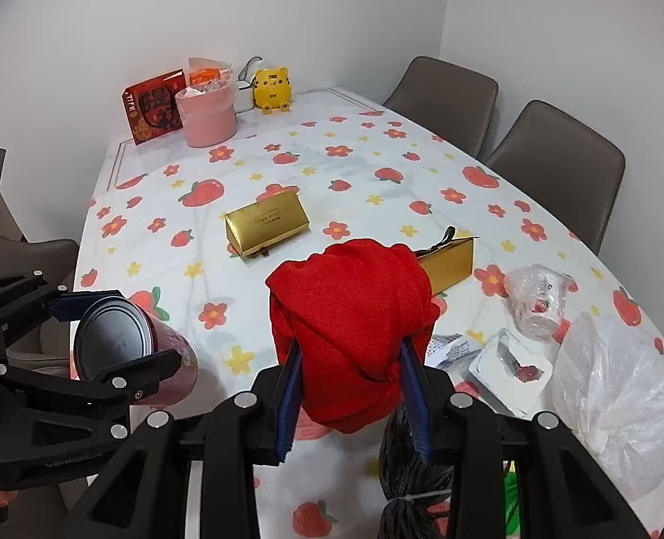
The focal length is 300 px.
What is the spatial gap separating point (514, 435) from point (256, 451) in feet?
0.22

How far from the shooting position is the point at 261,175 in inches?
19.03

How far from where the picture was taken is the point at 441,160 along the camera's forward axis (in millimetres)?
537

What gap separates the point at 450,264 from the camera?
0.32m

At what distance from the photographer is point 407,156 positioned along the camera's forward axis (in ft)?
1.76

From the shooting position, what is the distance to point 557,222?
1.388 ft

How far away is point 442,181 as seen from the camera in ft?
1.59

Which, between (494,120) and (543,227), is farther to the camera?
(494,120)

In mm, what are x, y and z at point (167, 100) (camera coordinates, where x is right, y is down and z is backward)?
(-433, -434, -590)

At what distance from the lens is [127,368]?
0.354 ft

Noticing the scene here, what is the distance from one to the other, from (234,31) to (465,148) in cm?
81.9

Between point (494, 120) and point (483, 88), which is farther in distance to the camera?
point (494, 120)

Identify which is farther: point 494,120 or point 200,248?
point 494,120

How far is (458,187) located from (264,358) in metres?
0.42

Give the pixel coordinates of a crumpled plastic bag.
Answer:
(614, 395)

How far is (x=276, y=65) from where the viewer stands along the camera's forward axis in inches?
29.67

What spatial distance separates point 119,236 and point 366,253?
45.2 cm

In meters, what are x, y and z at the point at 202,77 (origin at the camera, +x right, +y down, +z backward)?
(-0.349, -0.501, -0.609)
